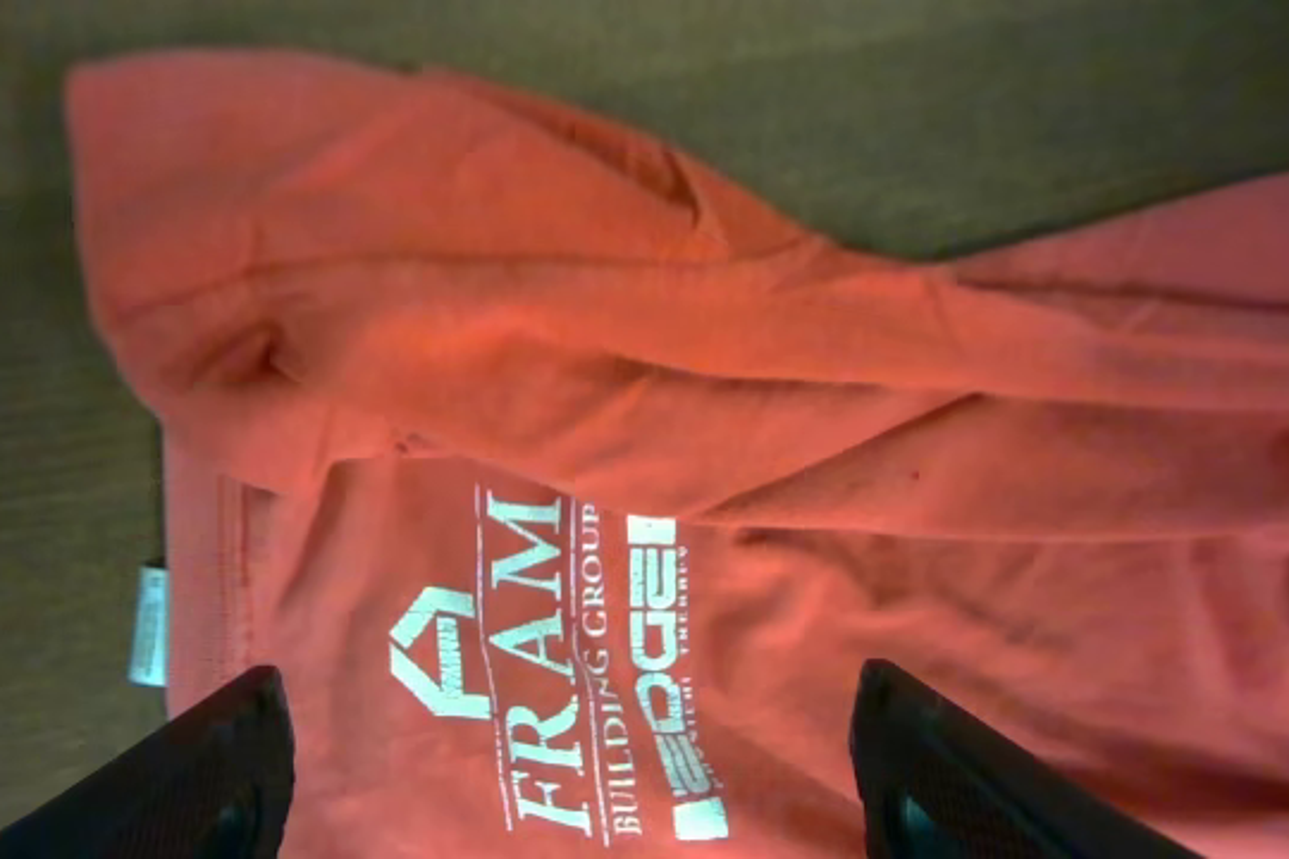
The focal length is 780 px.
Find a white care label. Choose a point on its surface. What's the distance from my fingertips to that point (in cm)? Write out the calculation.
Where the fingertips would meet: pixel (570, 705), depth: about 9.5 cm
White care label: pixel (149, 657), depth: about 22.9 cm
Forward = object depth - fingertip depth = 22.9 - 9.5 = 13.4 cm
Right of the fingertips: about -12.7 cm
Down from the fingertips: about 3.4 cm
Distance = sqrt(forward^2 + right^2 + down^2) = sqrt(13.4^2 + (-12.7)^2 + 3.4^2) = 18.8 cm
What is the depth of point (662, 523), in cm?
23.8
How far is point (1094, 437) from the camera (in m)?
0.25
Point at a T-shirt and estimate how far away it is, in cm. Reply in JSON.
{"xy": [626, 456], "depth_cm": 23.5}
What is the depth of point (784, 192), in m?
0.25
